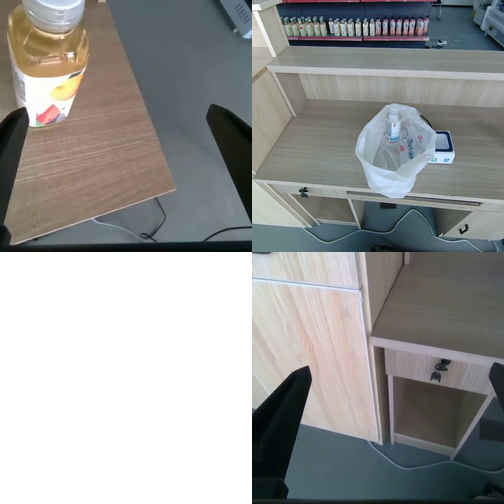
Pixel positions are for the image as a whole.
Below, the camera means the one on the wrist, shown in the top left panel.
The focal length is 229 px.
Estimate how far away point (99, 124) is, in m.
0.310
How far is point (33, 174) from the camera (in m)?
0.263
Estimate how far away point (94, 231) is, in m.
0.959
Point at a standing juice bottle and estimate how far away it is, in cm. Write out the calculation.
Location: (47, 77)
Endpoints: (12, 65), (88, 57)
Span in pixels = sqrt((88 - 12)^2 + (65 - 57)^2) = 76 px
True span: about 5.9 cm
Distance from the camera = focal length * true span / span in pixels = 229 * 5.9 / 76 = 17.8 cm
